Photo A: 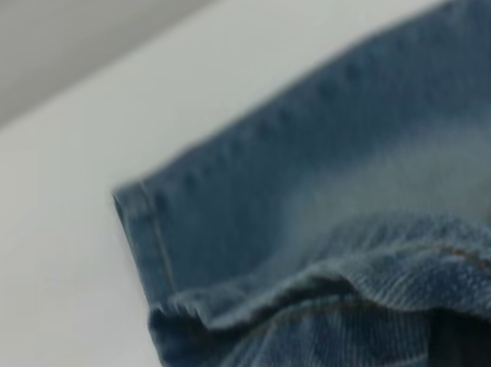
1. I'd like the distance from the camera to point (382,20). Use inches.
17.2
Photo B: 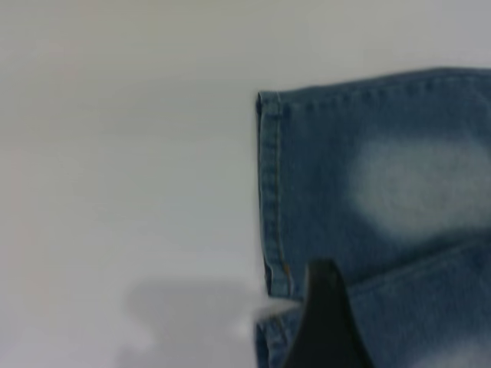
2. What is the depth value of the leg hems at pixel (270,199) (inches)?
16.7
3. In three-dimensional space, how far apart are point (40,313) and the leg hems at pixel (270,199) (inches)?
8.3
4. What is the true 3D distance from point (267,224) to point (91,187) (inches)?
6.2
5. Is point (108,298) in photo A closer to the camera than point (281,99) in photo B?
Yes.
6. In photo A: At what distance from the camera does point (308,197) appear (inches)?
15.6
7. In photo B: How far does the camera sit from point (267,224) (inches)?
16.4
